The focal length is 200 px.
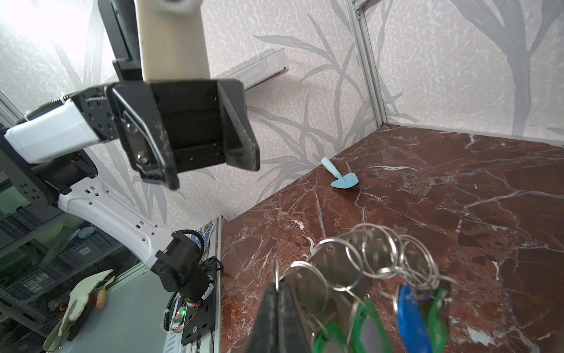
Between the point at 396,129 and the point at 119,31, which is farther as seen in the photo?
the point at 396,129

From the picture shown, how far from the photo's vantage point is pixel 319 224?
1.597 feet

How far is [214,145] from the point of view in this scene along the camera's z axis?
0.180m

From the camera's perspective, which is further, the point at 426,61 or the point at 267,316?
the point at 426,61

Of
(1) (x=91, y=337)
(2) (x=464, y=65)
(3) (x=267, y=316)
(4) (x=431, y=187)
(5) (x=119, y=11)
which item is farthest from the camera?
(1) (x=91, y=337)

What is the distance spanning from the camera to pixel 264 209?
66.6cm

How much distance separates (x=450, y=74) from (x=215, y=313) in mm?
781

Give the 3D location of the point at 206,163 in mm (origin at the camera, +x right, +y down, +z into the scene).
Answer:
(-62, -12, 181)

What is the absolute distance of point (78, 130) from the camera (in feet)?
0.797

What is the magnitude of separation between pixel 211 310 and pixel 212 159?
1.231 ft

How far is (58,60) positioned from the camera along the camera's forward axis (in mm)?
530

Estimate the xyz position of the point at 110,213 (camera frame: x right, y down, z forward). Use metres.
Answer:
(-0.306, 0.062, 0.371)

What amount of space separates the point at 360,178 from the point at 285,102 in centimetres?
35.9

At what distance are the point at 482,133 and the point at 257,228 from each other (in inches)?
25.00

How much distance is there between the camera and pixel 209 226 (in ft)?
2.399

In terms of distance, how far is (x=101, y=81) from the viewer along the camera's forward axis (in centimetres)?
56.6

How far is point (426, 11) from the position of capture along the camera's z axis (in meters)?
0.493
